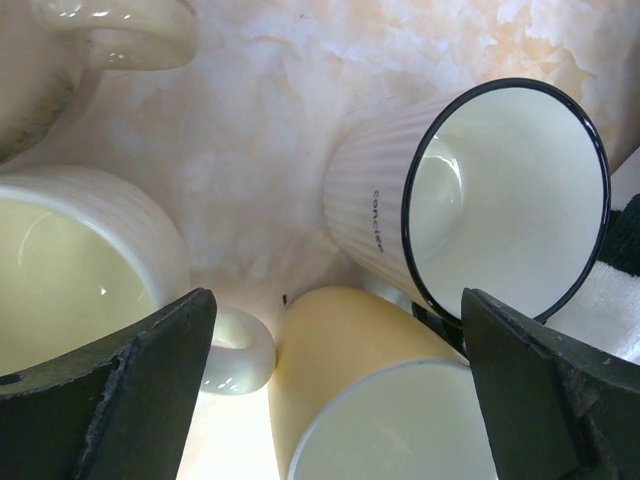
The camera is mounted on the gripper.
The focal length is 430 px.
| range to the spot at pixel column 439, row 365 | 14 cm |
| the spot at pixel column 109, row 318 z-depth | 19 cm |
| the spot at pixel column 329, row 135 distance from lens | 22 cm |
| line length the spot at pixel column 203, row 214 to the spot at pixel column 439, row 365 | 13 cm |
